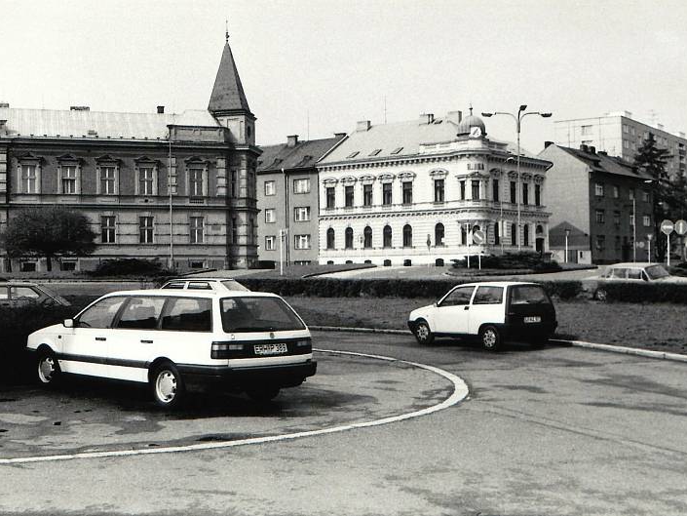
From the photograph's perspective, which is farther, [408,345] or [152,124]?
[152,124]

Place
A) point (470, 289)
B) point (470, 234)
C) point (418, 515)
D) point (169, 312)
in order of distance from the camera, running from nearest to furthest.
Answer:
point (418, 515) < point (169, 312) < point (470, 289) < point (470, 234)

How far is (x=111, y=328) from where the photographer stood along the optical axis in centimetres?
1180

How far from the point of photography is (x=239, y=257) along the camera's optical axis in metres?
65.1

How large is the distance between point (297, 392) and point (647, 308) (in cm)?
1752

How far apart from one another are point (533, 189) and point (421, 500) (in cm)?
7593

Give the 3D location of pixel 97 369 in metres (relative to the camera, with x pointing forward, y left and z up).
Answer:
(11.83, 3.51, -1.59)

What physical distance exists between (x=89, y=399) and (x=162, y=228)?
52.6m

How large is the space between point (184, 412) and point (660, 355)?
11414mm

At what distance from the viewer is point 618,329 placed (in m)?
22.5

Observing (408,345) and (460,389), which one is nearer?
(460,389)

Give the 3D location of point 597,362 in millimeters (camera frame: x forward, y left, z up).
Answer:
(17391, -5326, -2184)

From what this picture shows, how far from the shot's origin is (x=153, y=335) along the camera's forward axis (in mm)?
11219

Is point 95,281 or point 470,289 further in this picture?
point 95,281

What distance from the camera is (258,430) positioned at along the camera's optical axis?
9.88 meters

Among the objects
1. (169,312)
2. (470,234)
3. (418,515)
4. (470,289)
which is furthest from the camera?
(470,234)

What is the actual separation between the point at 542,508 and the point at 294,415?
5.08 m

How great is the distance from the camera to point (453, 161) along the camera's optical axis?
75.4 meters

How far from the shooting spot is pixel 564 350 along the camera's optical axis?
65.0 ft

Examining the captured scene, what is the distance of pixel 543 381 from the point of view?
47.4ft

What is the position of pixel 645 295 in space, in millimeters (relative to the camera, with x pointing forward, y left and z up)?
(28390, -10326, -1266)

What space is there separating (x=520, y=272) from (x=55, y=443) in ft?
135

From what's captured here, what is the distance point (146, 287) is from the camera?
41565 mm
